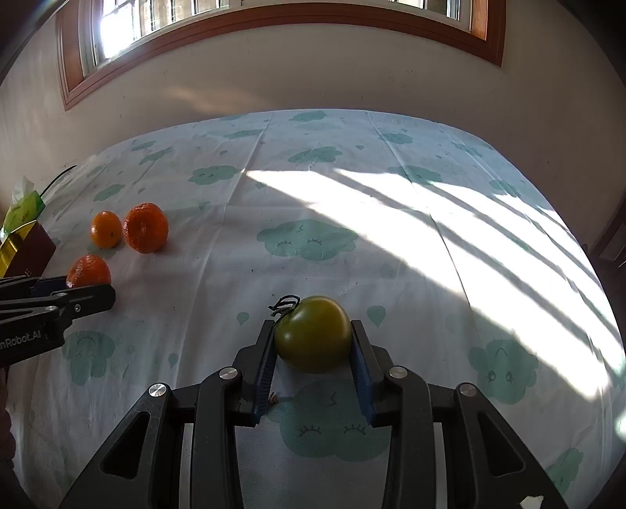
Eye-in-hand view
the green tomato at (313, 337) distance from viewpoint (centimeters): 9.6
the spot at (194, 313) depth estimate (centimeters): 13.4
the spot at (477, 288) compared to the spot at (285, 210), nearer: spot at (477, 288)
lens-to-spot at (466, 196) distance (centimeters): 21.9
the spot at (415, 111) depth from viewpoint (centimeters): 52.3
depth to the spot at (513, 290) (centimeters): 14.1
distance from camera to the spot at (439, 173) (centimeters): 24.9
